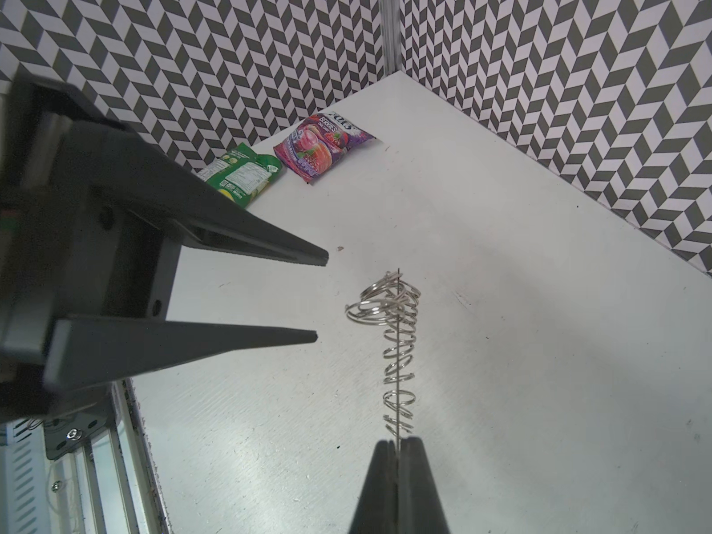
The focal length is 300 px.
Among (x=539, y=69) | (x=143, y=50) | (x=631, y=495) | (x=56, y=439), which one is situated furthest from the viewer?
(x=143, y=50)

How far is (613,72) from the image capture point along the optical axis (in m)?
0.353

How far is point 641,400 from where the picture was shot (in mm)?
306

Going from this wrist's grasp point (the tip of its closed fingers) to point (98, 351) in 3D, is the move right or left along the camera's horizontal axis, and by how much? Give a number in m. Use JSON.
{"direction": "left", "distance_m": 0.086}

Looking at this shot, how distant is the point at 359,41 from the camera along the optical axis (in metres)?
0.652

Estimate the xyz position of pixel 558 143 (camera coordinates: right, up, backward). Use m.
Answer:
(0.322, 0.184, -0.455)

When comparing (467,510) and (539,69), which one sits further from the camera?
(539,69)

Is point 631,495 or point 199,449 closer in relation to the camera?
point 631,495

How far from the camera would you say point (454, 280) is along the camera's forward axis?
0.417 m

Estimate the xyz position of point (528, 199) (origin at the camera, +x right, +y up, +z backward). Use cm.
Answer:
(28.8, 10.4, -47.6)

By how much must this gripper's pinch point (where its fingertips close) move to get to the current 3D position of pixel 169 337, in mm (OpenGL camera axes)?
(-72, 32, -13)

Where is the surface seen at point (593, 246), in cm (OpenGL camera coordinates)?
(35.3, 2.9, -41.4)

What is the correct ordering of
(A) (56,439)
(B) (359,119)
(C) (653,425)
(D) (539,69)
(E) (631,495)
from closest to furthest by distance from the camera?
(E) (631,495) → (C) (653,425) → (A) (56,439) → (D) (539,69) → (B) (359,119)

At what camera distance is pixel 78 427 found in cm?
37.7

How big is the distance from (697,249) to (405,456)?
0.515m

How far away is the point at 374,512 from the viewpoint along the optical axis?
0.208 feet

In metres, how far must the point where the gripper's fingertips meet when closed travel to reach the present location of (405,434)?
0.268

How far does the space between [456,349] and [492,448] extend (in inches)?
4.23

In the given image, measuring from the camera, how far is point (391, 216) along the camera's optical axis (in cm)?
49.5

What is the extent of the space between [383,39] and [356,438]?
0.736 metres

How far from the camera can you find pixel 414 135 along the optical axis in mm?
599

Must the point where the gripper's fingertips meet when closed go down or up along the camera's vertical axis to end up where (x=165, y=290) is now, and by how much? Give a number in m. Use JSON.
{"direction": "up", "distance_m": 0.044}

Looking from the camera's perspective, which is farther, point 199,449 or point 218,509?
point 199,449

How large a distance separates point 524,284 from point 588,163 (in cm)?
20.7

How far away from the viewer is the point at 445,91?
0.621m

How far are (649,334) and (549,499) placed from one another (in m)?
0.235

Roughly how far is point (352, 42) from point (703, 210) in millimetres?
647
